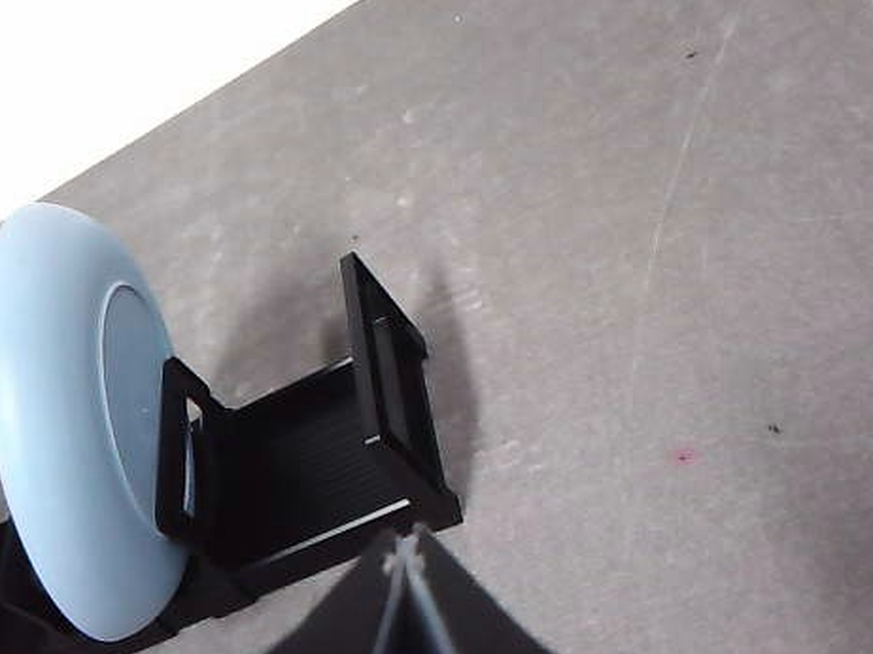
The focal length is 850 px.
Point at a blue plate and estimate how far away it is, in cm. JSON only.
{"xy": [74, 337], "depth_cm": 32.2}
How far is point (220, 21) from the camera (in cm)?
72.8
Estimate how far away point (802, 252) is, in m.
0.38
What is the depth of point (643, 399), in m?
0.38
